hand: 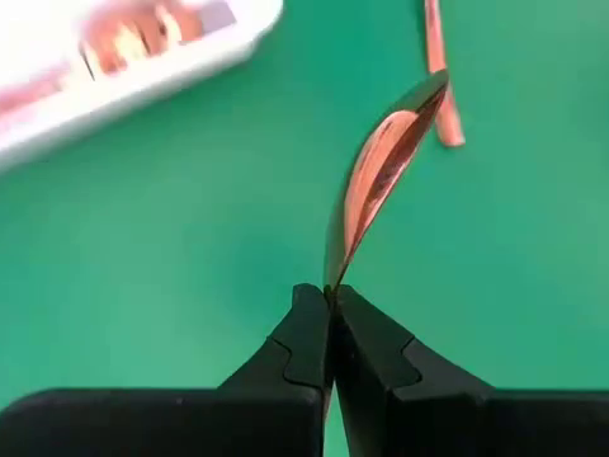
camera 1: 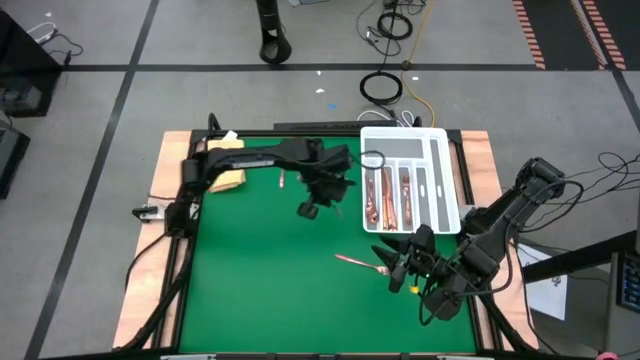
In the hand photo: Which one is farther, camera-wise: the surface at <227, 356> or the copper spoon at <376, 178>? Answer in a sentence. The surface at <227, 356>, it's more distant.
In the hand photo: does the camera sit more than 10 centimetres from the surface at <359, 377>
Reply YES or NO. NO
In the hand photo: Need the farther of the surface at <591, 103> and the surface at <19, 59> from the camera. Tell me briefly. The surface at <591, 103>, by depth.
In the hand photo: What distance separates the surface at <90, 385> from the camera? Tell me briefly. 21.8 centimetres from the camera.
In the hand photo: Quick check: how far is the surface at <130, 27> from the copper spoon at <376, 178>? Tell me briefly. About 18.2 centimetres, straight-line.
